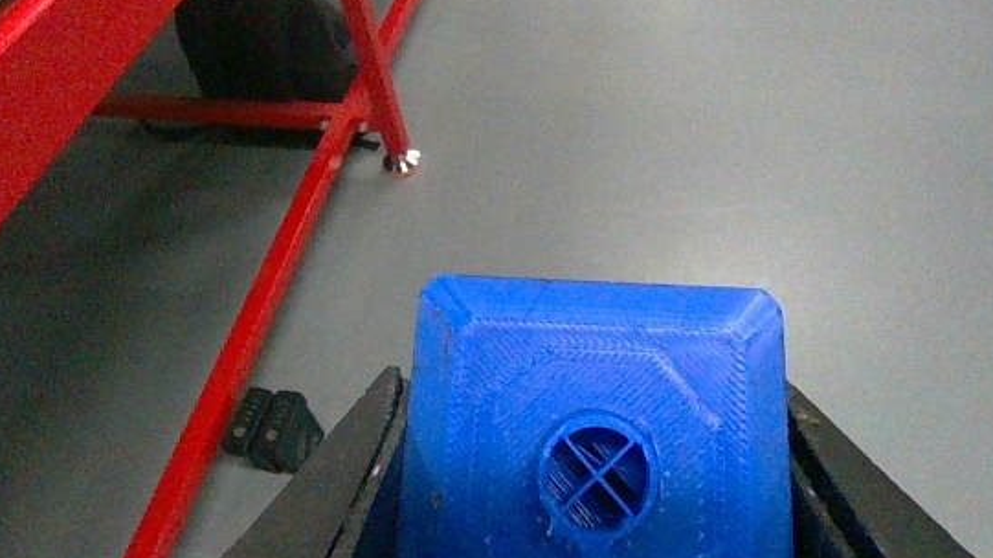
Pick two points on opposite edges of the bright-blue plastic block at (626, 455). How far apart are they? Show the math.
True span ~ 4.0 cm
Endpoints: (406, 455), (788, 455)
Span in the image = 788 - 406 = 382 px
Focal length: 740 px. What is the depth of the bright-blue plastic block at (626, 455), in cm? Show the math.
Depth = focal length * true span / span in the image = 740 * 4.0 / 382 = 7.7 cm
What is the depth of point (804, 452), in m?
0.077
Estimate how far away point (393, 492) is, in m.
0.078
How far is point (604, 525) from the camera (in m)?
0.074
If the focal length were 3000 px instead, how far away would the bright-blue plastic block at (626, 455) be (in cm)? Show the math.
Depth = focal length * true span / span in the image = 3000 * 4.0 / 382 = 31.4 cm
